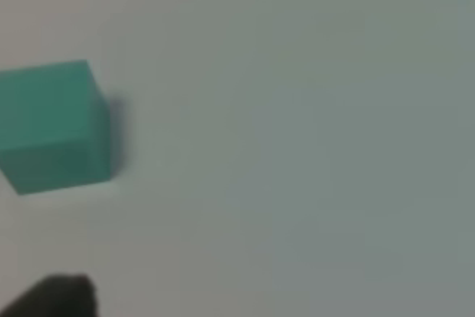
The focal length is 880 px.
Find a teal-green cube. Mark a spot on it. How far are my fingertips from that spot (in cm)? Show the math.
Where the fingertips would meet: at (386, 303), depth ≈ 12.0 cm
Teal-green cube: at (48, 110), depth ≈ 38.2 cm
Forward = object depth - fingertip depth = 38.2 - 12.0 = 26.2 cm
Right of the fingertips ≈ -14.0 cm
Down from the fingertips ≈ -1.8 cm
Total distance = √(forward² + right² + down²) = √(26.2² + (-14.0)² + (-1.8)²) = 29.8 cm
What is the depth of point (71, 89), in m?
0.389
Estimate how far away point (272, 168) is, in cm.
41.1
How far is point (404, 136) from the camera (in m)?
0.422
